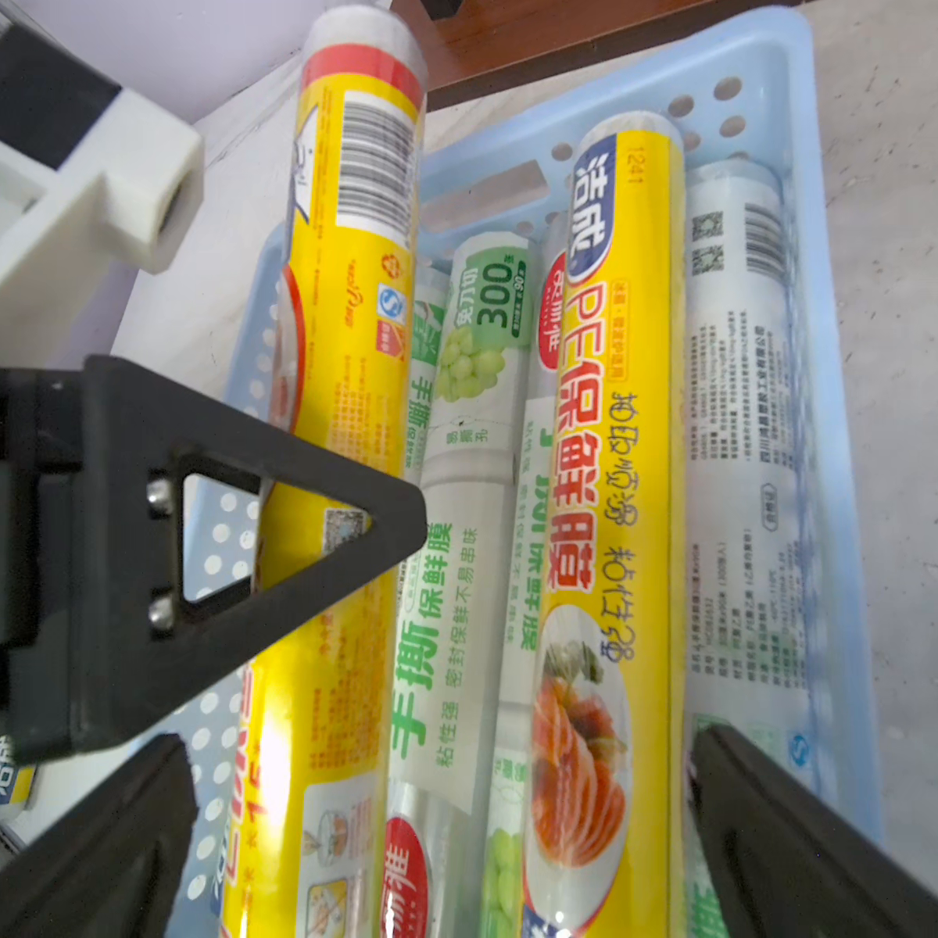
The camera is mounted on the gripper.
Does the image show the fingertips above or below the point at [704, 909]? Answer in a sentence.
In the image, the fingertips are above the point at [704, 909].
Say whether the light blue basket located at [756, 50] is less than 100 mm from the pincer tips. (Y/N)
N
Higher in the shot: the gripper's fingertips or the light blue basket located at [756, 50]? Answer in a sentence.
The light blue basket located at [756, 50] is higher in the shot.
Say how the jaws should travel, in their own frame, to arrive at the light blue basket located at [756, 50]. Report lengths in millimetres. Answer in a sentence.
Move the gripper 100 mm right, 122 mm up and 142 mm forward.
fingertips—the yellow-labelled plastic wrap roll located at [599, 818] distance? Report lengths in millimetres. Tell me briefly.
57 mm from the fingertips.
